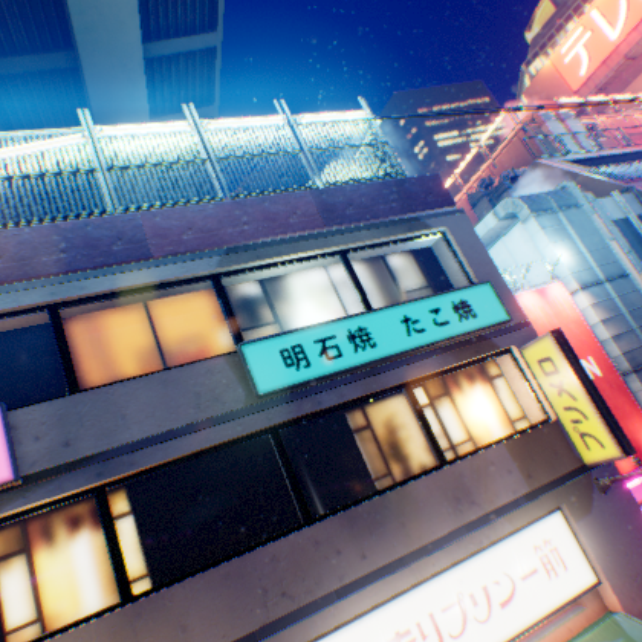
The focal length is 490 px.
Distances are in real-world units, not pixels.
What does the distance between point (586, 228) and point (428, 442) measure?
10112 mm

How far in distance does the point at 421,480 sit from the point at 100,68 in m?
17.2

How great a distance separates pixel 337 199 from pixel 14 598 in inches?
349

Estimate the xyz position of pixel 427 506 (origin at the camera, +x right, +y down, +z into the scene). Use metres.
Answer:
(1.73, 3.08, 8.06)

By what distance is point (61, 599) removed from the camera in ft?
20.6

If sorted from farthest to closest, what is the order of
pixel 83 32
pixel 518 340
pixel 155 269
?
pixel 83 32 → pixel 518 340 → pixel 155 269

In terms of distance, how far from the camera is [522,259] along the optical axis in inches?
638

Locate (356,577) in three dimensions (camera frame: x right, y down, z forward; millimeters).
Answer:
(519, 3827, 7157)

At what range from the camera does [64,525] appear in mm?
6685

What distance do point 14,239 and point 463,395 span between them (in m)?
8.73

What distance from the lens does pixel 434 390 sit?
391 inches

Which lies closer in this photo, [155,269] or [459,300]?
[155,269]

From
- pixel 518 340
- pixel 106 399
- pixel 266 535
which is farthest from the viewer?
pixel 518 340

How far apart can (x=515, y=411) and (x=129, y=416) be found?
7.64 meters

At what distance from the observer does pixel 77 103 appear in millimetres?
19379

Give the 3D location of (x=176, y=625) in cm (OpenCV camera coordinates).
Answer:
(-190, 400, 609)

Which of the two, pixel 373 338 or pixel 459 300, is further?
pixel 459 300

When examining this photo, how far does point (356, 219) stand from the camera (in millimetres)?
10468

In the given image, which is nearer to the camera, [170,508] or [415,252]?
[170,508]

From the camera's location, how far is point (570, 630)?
8.20 m

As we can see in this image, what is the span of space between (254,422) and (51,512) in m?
3.22

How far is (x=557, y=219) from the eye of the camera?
1508 centimetres

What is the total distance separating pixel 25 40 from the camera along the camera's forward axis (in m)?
16.6
